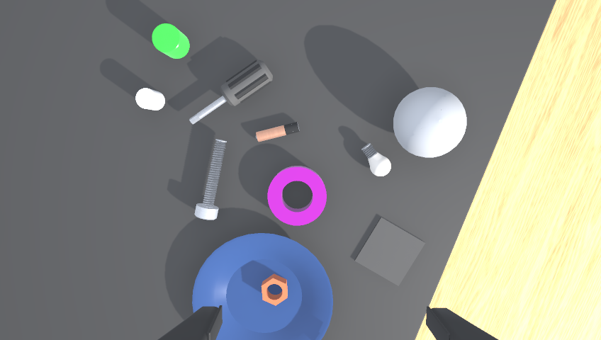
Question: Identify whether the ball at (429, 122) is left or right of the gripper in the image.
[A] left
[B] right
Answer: [B]

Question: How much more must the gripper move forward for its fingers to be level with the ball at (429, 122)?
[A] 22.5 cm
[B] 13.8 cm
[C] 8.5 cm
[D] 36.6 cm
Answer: [A]

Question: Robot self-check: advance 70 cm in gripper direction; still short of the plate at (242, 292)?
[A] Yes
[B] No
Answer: [B]

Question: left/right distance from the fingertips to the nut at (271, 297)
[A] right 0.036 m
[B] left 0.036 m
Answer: [B]

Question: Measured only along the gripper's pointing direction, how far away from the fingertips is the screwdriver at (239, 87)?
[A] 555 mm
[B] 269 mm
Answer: [B]

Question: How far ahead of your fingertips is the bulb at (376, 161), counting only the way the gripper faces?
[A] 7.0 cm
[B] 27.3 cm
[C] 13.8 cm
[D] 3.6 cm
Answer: [B]

